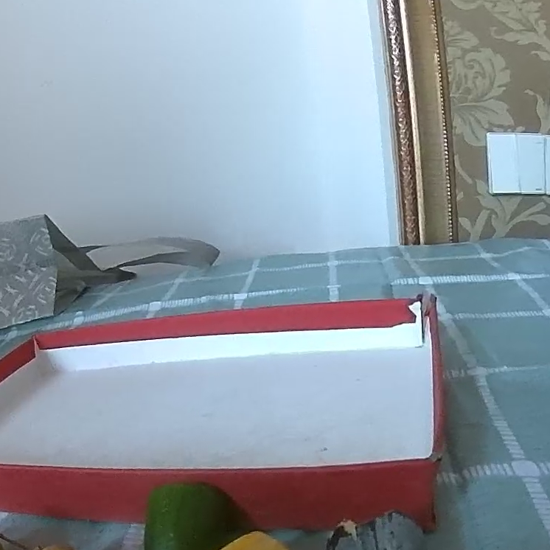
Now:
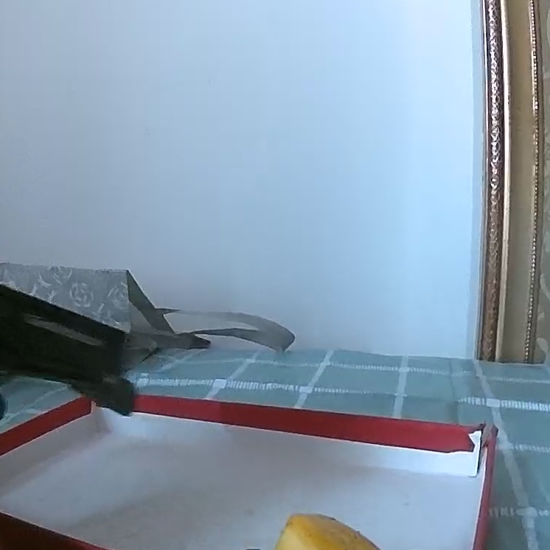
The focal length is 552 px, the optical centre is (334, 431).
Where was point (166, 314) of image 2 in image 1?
[89, 252]
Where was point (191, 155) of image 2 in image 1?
[89, 94]
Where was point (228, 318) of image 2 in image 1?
[151, 245]
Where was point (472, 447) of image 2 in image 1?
[414, 318]
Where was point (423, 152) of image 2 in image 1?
[322, 54]
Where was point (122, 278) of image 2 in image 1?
[41, 224]
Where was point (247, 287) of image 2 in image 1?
[164, 212]
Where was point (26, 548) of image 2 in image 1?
[3, 492]
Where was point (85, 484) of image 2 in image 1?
[44, 423]
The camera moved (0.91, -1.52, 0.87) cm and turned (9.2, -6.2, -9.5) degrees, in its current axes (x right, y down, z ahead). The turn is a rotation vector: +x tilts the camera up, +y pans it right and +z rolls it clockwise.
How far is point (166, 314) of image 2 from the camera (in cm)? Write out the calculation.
In image 1: (89, 252)
Lens distortion: too large to triangulate
Depth by eye ≈ 67.4 cm
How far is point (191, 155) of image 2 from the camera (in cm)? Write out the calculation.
In image 1: (89, 94)
Lens distortion: too large to triangulate
Depth by eye ≈ 77.1 cm
